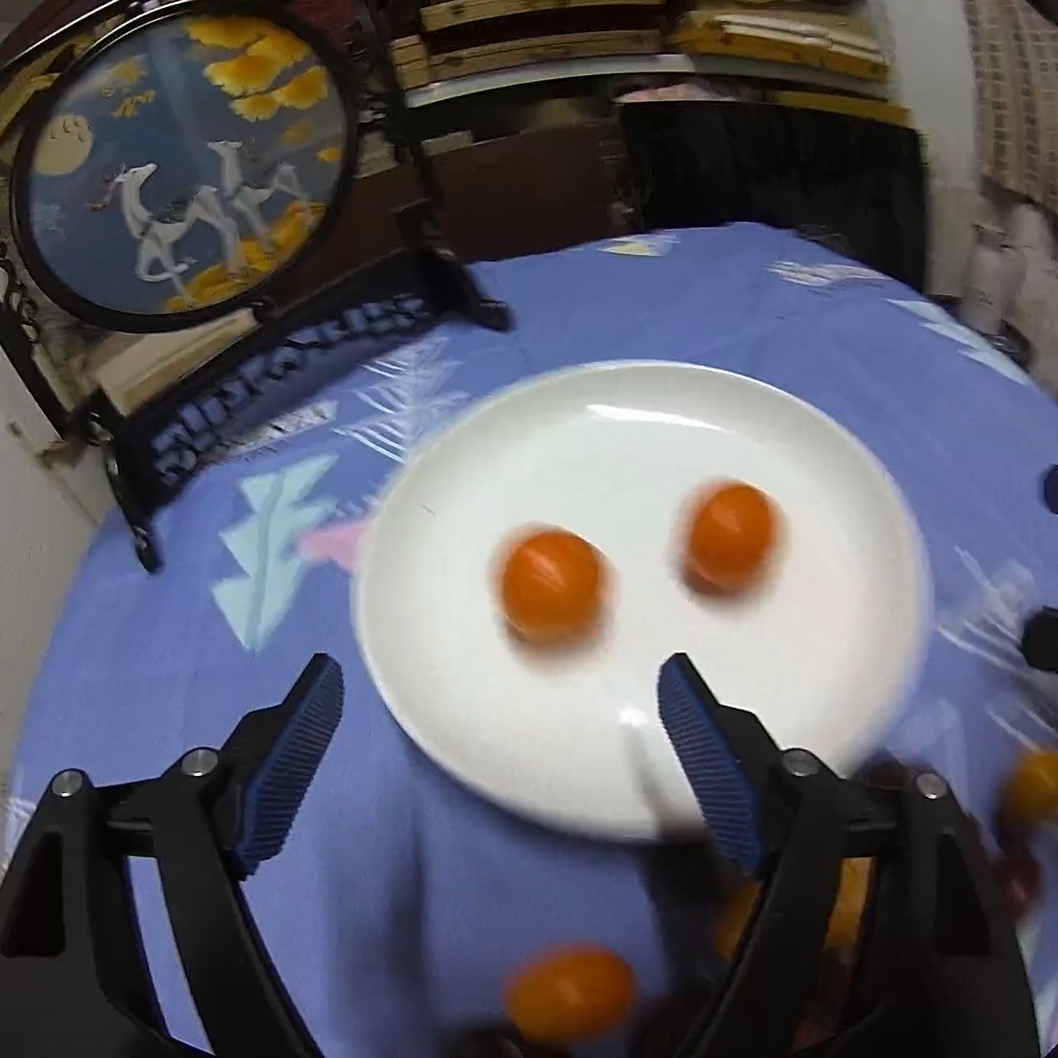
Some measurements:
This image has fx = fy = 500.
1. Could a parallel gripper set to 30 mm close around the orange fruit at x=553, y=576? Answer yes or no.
no
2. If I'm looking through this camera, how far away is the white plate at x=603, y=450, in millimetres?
Depth: 283 mm.
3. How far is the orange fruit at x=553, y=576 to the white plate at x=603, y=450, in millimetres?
About 124 mm.
